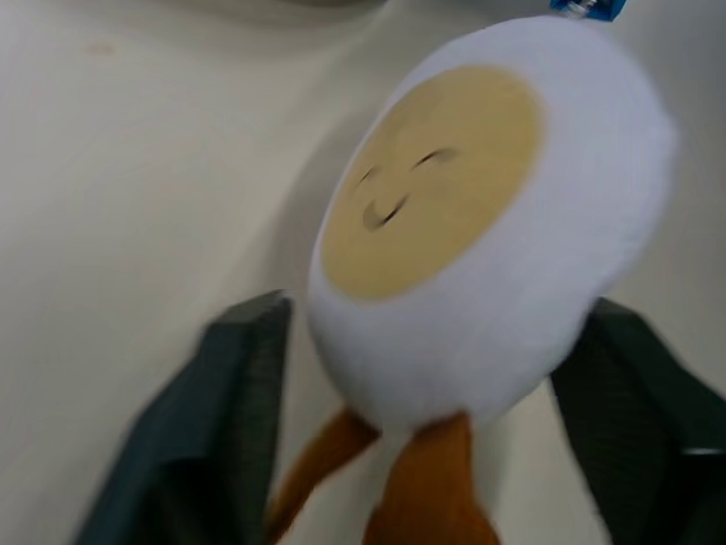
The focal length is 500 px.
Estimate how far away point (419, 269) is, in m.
0.084
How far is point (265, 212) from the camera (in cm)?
14.0
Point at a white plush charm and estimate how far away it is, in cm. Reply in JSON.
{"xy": [503, 189], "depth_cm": 8.3}
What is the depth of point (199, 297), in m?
0.124
